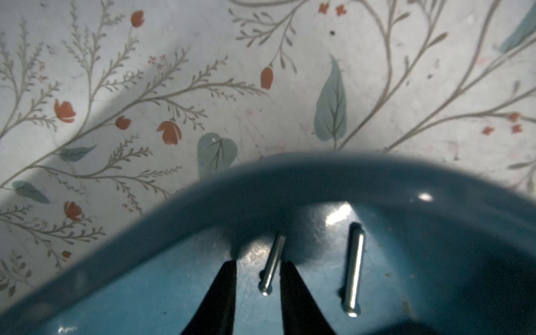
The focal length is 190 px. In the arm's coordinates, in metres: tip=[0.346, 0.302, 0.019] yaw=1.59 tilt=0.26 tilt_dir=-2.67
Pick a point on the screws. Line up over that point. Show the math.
Screws: at (272, 261)
Going straight down, the gripper lands at: (262, 259)
Gap right in the picture ≈ 0.006 m
Gap up in the picture ≈ 0.001 m
Picture right, in the arm's axes = (cos(yaw), sin(yaw)) = (cos(1.59), sin(1.59)) = (-0.019, 1.000)
Picture up, in the arm's axes = (-sin(yaw), cos(yaw)) = (-1.000, -0.019)
Move = gap right × picture right + gap up × picture up = 0.006 × (-0.019, 1.000) + 0.001 × (-1.000, -0.019) = (-0.001, 0.006) m
New position = tip + move = (0.346, 0.302) + (-0.001, 0.006) = (0.345, 0.308) m
Length of the move = √((-0.001)² + 0.006²) = 0.006 m
Lined up already (within 0.02 m)? 0.006 < 0.02, so yes
